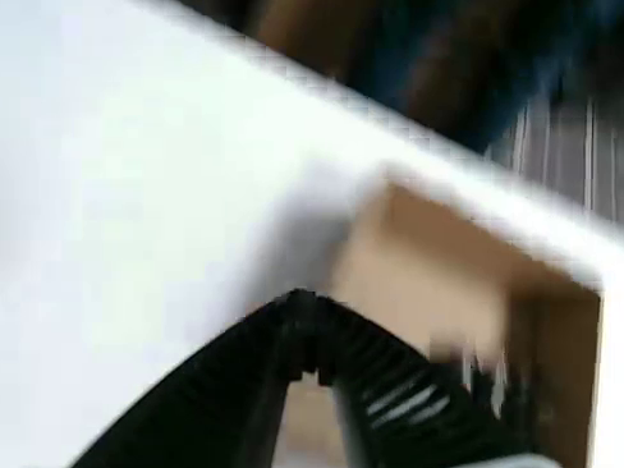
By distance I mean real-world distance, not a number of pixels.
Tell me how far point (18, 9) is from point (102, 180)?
132 millimetres

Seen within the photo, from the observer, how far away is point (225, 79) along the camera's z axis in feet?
1.297

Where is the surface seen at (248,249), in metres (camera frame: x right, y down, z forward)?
(-0.036, 0.009, 0.337)

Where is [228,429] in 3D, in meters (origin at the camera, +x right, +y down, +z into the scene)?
(-0.013, 0.030, 0.090)

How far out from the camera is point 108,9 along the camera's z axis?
1.279 ft

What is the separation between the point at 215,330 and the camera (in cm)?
30.9

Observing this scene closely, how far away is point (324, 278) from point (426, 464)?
26.4 centimetres

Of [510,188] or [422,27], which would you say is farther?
[422,27]

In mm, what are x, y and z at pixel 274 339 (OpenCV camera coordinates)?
(-7, 21, 115)

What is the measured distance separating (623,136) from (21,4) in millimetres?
1887

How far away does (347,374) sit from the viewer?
105 mm

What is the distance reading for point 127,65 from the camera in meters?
0.374

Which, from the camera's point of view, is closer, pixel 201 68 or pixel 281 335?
pixel 281 335

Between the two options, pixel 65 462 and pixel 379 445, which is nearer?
pixel 379 445

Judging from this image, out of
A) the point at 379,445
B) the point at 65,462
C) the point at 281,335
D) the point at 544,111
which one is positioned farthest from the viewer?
the point at 544,111

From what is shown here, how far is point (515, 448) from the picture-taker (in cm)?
8.3

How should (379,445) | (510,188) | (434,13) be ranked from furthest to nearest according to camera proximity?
(434,13) > (510,188) > (379,445)

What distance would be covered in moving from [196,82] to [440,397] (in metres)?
0.331

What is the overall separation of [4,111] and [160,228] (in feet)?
0.352

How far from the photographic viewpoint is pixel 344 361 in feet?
0.357

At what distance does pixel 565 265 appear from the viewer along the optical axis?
1.095 feet

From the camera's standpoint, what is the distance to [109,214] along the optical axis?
32.1 centimetres

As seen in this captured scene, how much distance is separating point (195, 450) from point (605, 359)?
37.3cm
